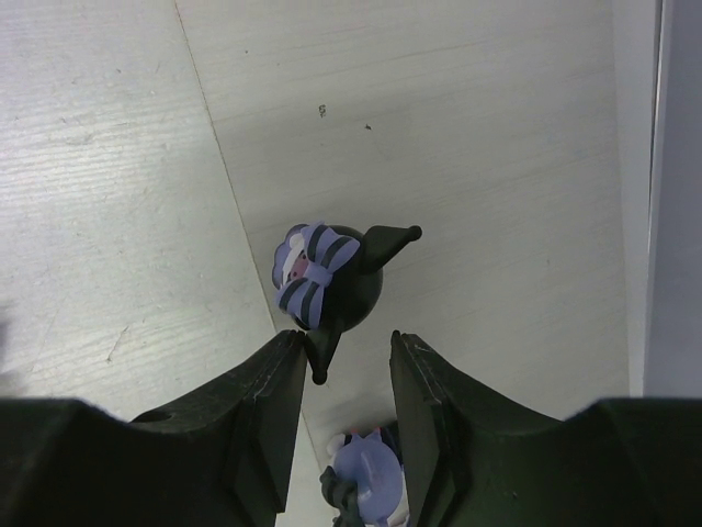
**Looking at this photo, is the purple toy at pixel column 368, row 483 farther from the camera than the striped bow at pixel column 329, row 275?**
Yes

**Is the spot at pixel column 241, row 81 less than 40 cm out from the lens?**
Yes

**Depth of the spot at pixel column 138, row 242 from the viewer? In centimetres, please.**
Maybe 22.0 cm.

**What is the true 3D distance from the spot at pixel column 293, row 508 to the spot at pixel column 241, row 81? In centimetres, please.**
Somewhere around 26.2 cm.

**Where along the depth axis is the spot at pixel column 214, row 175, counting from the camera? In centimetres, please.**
The camera is 22.5 cm from the spot at pixel column 214, row 175.

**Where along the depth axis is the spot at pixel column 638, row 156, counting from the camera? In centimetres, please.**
About 32.7 cm.

